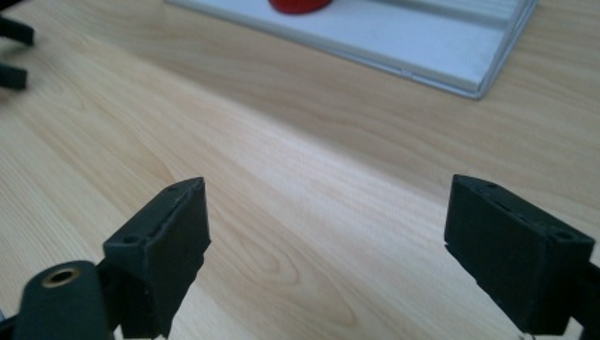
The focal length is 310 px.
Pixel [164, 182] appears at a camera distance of 225 mm.
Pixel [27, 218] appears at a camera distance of 221 mm.
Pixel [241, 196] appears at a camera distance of 209 mm.
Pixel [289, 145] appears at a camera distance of 228 mm.
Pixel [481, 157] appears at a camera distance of 201 mm.
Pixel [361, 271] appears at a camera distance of 170 mm.
